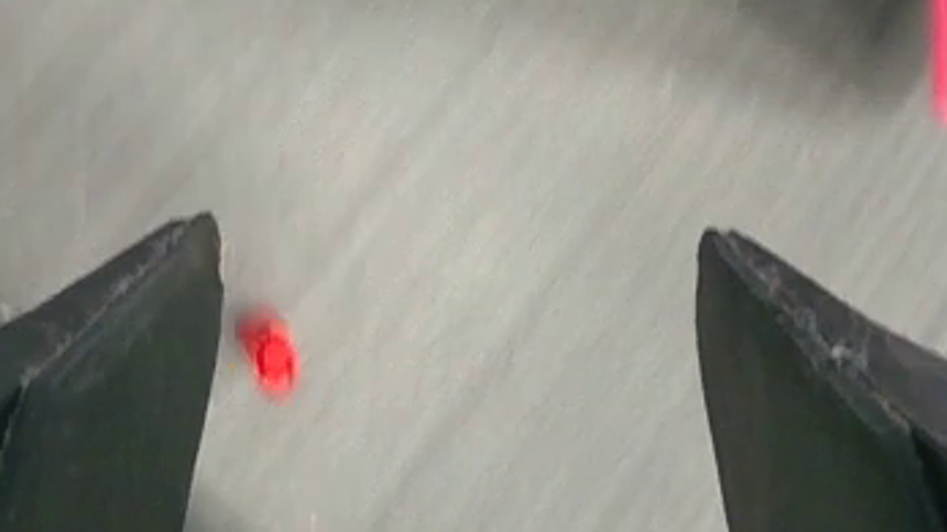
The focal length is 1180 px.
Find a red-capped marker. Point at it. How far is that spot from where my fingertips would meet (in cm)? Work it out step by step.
Where the fingertips would meet: at (454, 250), depth ~ 14.9 cm
Red-capped marker: at (260, 334), depth ~ 34.0 cm
Ahead = object depth - fingertip depth = 34.0 - 14.9 = 19.1 cm
Right of the fingertips ~ -5.9 cm
Down from the fingertips ~ 4.7 cm
Straight-line distance = sqrt(ahead**2 + right**2 + down**2) = sqrt(19.1**2 + (-5.9)**2 + 4.7**2) = 20.5 cm
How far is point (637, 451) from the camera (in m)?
0.382
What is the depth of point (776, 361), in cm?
11.1
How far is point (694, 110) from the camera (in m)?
0.384
